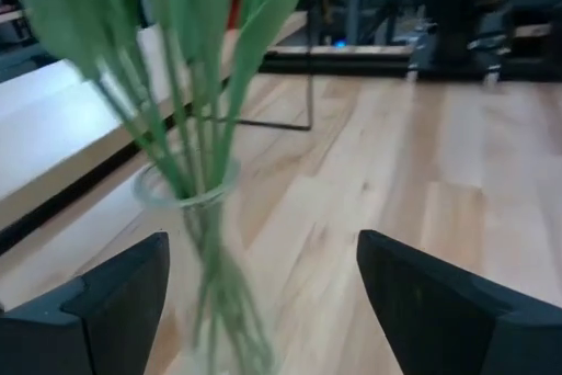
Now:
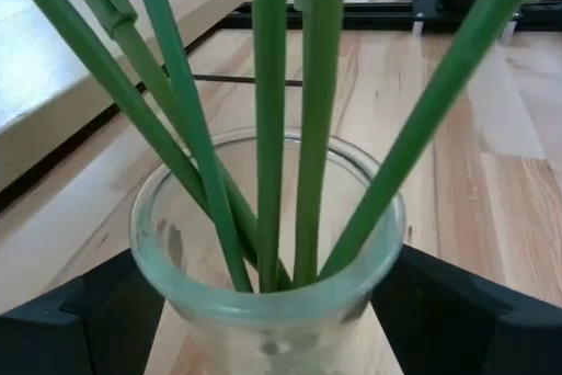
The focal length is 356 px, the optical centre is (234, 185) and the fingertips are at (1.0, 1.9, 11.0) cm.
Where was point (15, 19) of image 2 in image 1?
[78, 86]
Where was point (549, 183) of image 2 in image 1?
[476, 207]
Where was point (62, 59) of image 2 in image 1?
[109, 114]
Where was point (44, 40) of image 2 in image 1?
[97, 101]
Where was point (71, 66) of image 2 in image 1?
[114, 118]
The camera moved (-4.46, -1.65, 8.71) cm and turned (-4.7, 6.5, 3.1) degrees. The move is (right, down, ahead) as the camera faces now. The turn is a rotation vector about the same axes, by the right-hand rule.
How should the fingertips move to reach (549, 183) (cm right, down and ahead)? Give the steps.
In image 1: (476, 207)
Lens distortion: small
With the camera's turn undone = (476, 207) rotated by (4.7, -6.5, -3.1) degrees = (421, 166)
Parallax in x = 421 - 549 = -128 px
Pixels from centre = 421 - 234 = 187 px
Depth = (focal length × move right - pixels from centre × move ahead) / parallax = (356 × (-4.46) - 187 × 8.71) / (-128) = (-1587.76 - 1628.77) / (-128) = -3216.53 / (-128) = 25.1 cm
Right of the camera ≈ 22.5 cm
Down from the camera ≈ -0.1 cm
From the fingertips = (right, down, depth) - fingertips = (22.5, -0.1, 25.1) - (1.0, 1.9, 11.0) = (21.5, -2.0, 14.1) cm
Would the fingertips close on that exact spot? no
